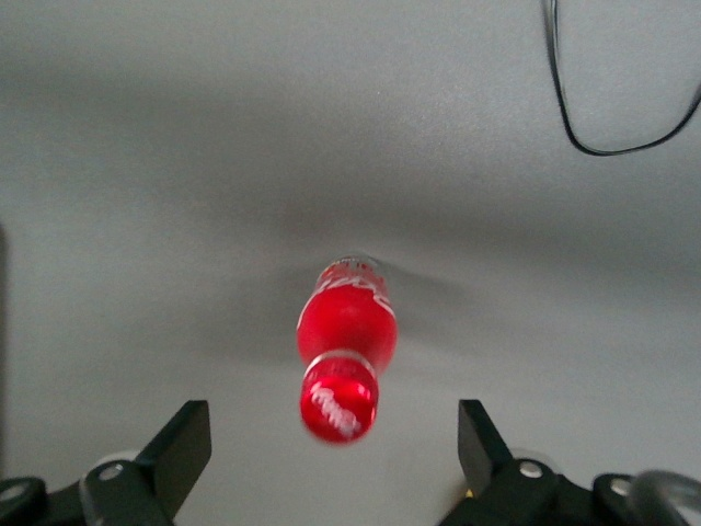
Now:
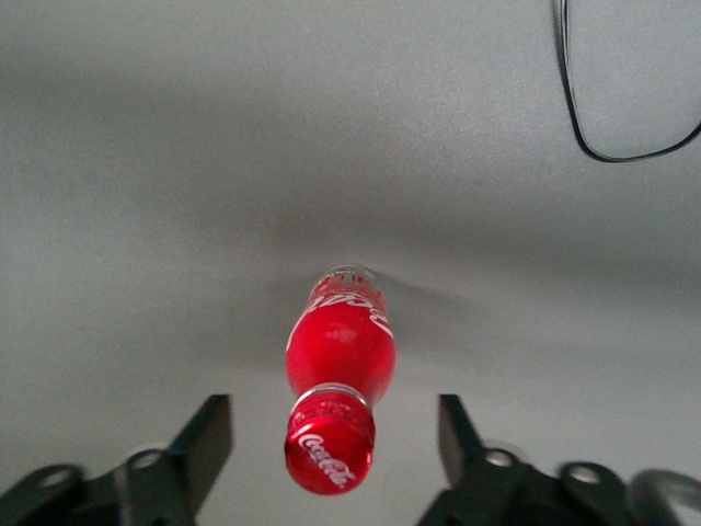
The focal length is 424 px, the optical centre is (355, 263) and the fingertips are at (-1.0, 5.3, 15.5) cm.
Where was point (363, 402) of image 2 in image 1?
[368, 367]
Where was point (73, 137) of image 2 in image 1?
[94, 135]
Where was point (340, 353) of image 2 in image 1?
[346, 326]
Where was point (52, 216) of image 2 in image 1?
[74, 209]
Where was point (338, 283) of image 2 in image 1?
[344, 269]
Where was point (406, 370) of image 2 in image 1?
[409, 353]
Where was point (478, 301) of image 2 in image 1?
[475, 288]
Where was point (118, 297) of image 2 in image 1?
[136, 285]
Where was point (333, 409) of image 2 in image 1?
[341, 370]
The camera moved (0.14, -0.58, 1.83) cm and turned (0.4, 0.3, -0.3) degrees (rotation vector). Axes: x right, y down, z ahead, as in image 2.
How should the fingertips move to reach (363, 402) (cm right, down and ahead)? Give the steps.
Match in image 1: (368, 367)
Lens distortion: small
With the camera's turn undone = (368, 367) rotated by (-0.4, -0.3, 0.3) degrees = (365, 370)
Shift in y = 370 - 402 = -32 px
Pixels from centre = 370 - 263 = 107 px
Depth = (focal length · move down - pixels from centre · move ahead) / shift = (424 · (-0.58) - 107 · 1.83) / (-32) = (-245.92 - 195.81) / (-32) = -441.73 / (-32) = 13.8 cm
Right of the camera = (x - centre x) · depth / focal length = (363 - 355) · 13.8 / 424 = 0.3 cm
Down from the camera = (y - centre y) · depth / focal length = (402 - 263) · 13.8 / 424 = 4.5 cm
From the fingertips = (right, down, depth) - fingertips = (0.3, 4.5, 13.8) - (-1.0, 5.3, 15.5) = (1.3, -0.8, -1.7) cm
Between the fingers? yes
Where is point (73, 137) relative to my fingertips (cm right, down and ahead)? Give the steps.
Match in image 1: (94, 135)
Lens distortion: small
With the camera's turn undone = (94, 135) rotated by (-0.4, -0.3, 0.3) degrees = (92, 136)
Shift in x = 92 - 73 = 19 px
Pixels from centre = 92 - 355 = -263 px
Depth = (focal length · move right - pixels from centre · move ahead) / shift = (424 · 0.14 - (-263) · 1.83) / 19 = (59.36 - (-481.29)) / 19 = 540.65 / 19 = 28.5 cm
Right of the camera ≈ -19.2 cm
Down from the camera ≈ -8.6 cm
From the fingertips = (right, down, depth) - fingertips = (-19.2, -8.6, 28.5) - (-1.0, 5.3, 15.5) = (-18.2, -13.9, 13.0) cm
Between the fingers? no
